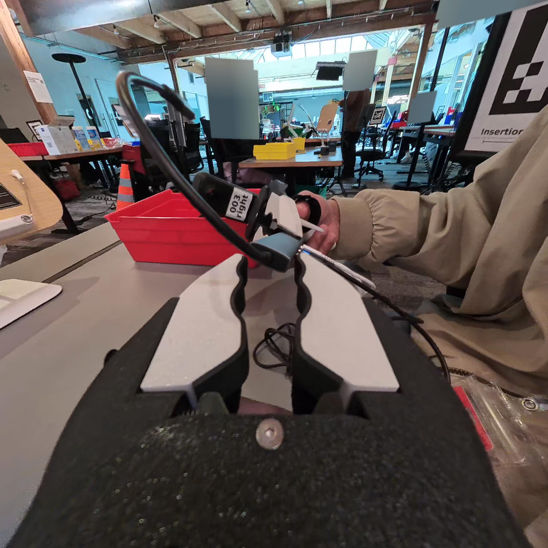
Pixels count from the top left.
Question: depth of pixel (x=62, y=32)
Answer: 192.3 inches

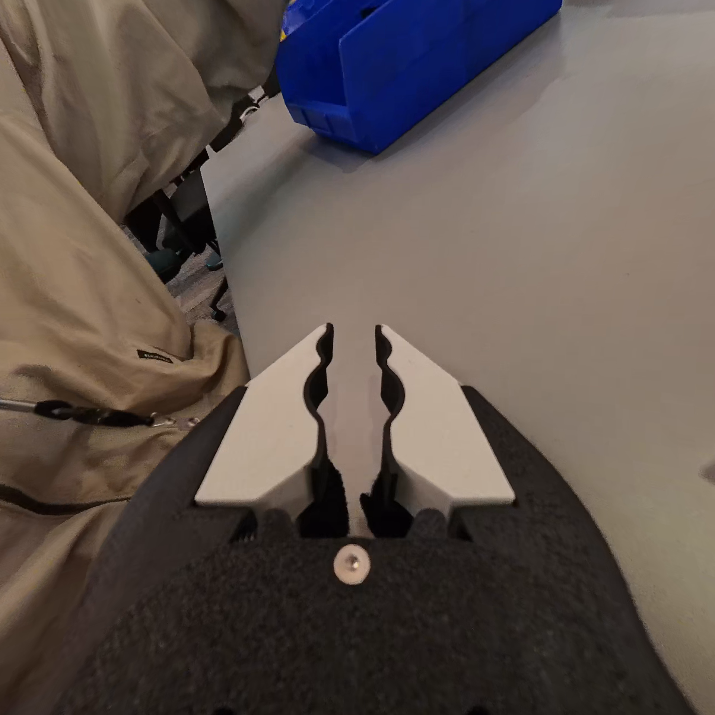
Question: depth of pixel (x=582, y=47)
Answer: 11.2 inches

